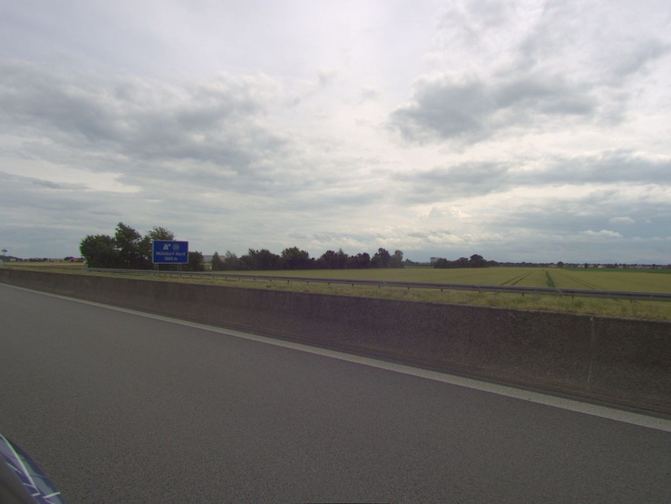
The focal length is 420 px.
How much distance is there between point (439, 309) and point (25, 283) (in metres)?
25.0

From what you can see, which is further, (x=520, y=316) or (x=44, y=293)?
(x=44, y=293)

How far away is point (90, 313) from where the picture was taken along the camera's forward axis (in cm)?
1176

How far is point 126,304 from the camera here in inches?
508

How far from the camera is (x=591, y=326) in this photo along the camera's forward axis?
14.7 feet

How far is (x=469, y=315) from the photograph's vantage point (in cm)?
545

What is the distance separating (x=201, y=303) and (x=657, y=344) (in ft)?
29.2

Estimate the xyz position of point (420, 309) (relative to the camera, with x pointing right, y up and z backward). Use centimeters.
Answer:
(122, -80, -600)

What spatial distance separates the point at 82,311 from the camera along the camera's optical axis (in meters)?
12.5

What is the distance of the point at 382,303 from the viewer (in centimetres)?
645

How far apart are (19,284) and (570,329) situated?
27.6m

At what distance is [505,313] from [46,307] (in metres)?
14.0

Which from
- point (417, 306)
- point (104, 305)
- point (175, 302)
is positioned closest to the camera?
point (417, 306)

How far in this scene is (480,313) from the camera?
536 centimetres

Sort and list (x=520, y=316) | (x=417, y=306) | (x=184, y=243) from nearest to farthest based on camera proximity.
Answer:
1. (x=520, y=316)
2. (x=417, y=306)
3. (x=184, y=243)

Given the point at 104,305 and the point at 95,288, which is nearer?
the point at 104,305

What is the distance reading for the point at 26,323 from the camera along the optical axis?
32.7 ft

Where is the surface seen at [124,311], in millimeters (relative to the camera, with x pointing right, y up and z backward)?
(-5997, -1650, -12140)

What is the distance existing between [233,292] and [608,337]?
7.14 metres

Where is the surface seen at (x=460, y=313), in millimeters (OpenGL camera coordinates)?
(1692, -797, -5580)

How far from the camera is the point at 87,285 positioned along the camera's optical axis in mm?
16162

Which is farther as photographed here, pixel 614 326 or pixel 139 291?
pixel 139 291

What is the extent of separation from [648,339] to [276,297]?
599 centimetres
